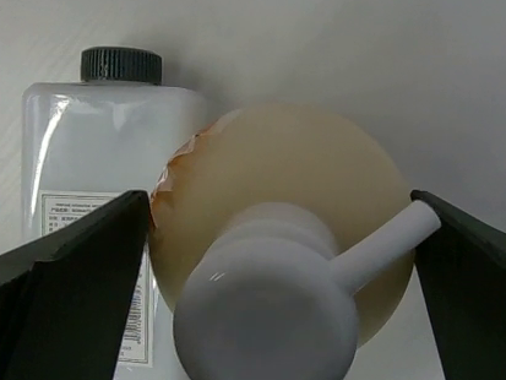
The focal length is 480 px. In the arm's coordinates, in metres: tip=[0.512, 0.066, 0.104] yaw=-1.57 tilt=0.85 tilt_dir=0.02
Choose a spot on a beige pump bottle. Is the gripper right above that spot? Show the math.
Beige pump bottle: at (276, 164)
Going straight down, the gripper lands at: (274, 201)
Gap right in the picture: about 0.002 m
Gap up in the picture: about 0.013 m
Picture right, in the arm's axes = (cos(yaw), sin(yaw)) = (cos(-1.57), sin(-1.57)) = (0.001, -1.000)
Picture up, in the arm's axes = (-sin(yaw), cos(yaw)) = (1.000, 0.001)
Move = gap right * picture right + gap up * picture up = 0.002 * (0.001, -1.000) + 0.013 * (1.000, 0.001) = (0.013, -0.002) m
Goal = tip + move = (0.512, 0.066) + (0.013, -0.002) = (0.525, 0.064) m
Length of the move = sqrt(0.013^2 + (-0.002)^2) = 0.013 m
Lined up (within 0.02 m)? 0.013 < 0.02, so yes
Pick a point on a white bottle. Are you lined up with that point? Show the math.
White bottle: at (92, 146)
Going straight down, the gripper lands at: (274, 201)
Gap right in the picture: about -0.078 m
Gap up in the picture: about 0.016 m
Picture right, in the arm's axes = (cos(yaw), sin(yaw)) = (cos(-1.57), sin(-1.57)) = (0.001, -1.000)
Picture up, in the arm's axes = (-sin(yaw), cos(yaw)) = (1.000, 0.001)
Move = gap right * picture right + gap up * picture up = -0.078 * (0.001, -1.000) + 0.016 * (1.000, 0.001) = (0.016, 0.078) m
Goal = tip + move = (0.512, 0.066) + (0.016, 0.078) = (0.528, 0.144) m
Length of the move = sqrt(0.016^2 + 0.078^2) = 0.080 m
Lined up (within 0.02 m)? 0.080 >= 0.02, so no
